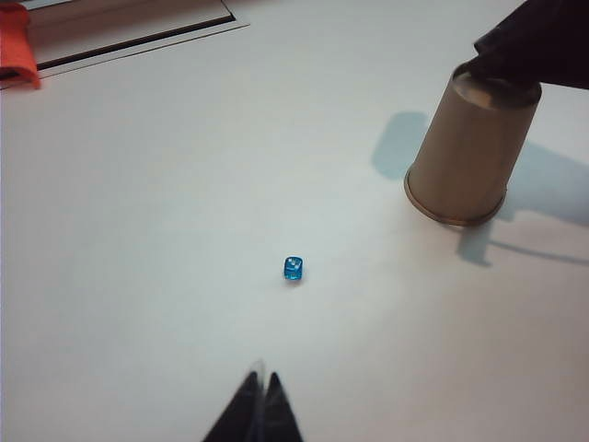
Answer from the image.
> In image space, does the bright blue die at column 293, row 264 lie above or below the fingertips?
Above.
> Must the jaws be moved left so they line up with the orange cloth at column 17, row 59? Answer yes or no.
Yes.
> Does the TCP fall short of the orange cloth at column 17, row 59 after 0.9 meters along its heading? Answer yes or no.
No.
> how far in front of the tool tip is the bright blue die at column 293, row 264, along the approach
Approximately 15.9 centimeters.
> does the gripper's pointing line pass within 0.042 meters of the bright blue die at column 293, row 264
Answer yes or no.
No.
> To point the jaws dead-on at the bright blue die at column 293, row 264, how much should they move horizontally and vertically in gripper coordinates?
Right by 0.2 centimeters, then down by 7.6 centimeters.
